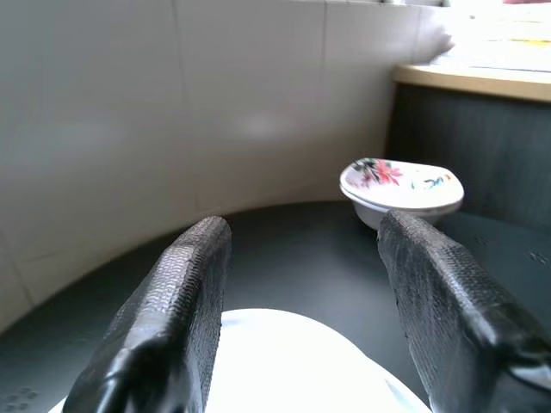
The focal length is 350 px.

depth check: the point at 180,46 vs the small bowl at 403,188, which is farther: small bowl at 403,188
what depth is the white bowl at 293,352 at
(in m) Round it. 0.20
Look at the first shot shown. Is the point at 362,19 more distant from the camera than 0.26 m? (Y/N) Y.
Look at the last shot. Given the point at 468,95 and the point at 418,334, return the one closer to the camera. point at 418,334
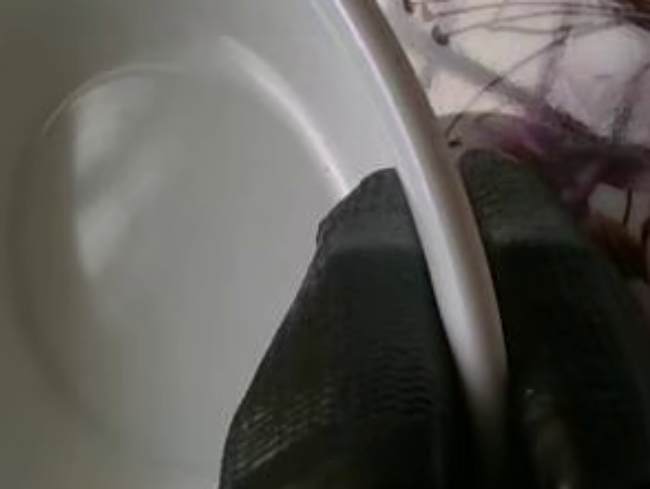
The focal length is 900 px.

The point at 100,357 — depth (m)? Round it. 0.14
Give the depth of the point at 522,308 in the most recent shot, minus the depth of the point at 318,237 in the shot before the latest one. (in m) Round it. -0.33
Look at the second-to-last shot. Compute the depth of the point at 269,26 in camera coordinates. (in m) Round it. 0.40
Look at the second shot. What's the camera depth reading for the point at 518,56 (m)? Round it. 0.12
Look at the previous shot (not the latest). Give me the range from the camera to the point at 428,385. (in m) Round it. 0.07
